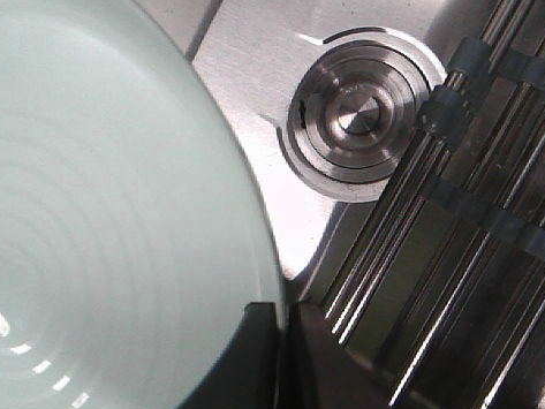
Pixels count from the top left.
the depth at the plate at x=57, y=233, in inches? The depth of the plate at x=57, y=233 is 5.7 inches.
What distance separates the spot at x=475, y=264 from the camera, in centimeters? In camera coordinates, the spot at x=475, y=264 has a depth of 37.5 centimeters.
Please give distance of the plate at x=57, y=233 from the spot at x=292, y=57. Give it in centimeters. The Euclidean distance from the plate at x=57, y=233 to the spot at x=292, y=57 measures 34.3 centimeters.
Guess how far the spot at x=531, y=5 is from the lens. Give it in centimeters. The distance from the camera to the spot at x=531, y=5 is 34.2 centimeters.
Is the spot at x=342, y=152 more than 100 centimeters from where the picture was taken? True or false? False.
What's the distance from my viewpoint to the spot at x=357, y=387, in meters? From the lens, the spot at x=357, y=387 is about 0.084 meters away.
